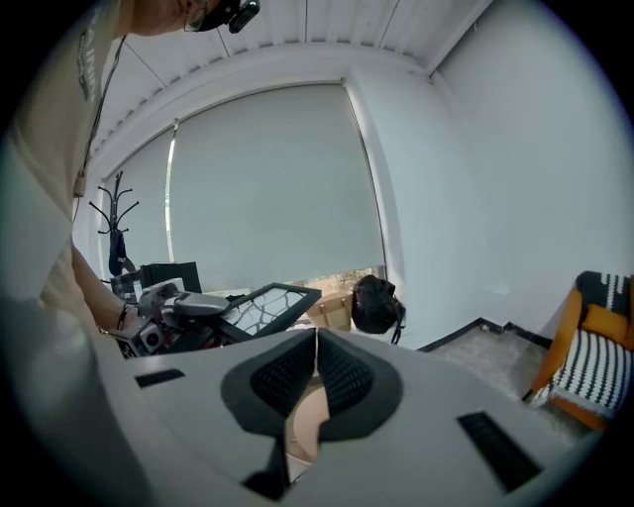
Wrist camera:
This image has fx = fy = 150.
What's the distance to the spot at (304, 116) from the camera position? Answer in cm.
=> around 99.2 cm
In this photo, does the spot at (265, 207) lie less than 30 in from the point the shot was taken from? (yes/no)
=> no
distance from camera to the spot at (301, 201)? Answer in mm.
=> around 1026 mm
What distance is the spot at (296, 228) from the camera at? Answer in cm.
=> around 103.2 cm
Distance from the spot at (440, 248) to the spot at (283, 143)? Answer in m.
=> around 1.400 m
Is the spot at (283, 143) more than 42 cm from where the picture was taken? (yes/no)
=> yes
